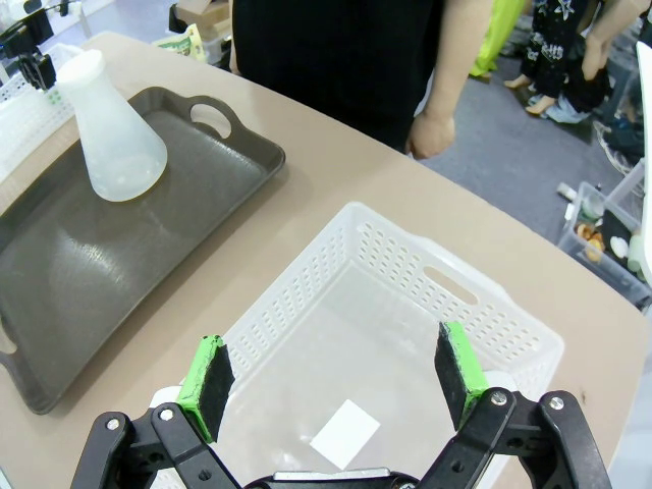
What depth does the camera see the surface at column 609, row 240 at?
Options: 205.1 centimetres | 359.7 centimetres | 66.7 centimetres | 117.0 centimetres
117.0 centimetres

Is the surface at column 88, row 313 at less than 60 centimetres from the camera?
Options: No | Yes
Yes

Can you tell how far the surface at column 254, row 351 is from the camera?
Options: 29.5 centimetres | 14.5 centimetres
29.5 centimetres

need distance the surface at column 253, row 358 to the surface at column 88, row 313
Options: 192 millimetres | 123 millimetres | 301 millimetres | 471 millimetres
192 millimetres

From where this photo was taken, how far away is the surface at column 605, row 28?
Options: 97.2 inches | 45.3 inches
45.3 inches

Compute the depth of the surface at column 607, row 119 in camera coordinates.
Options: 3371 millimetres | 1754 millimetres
1754 millimetres

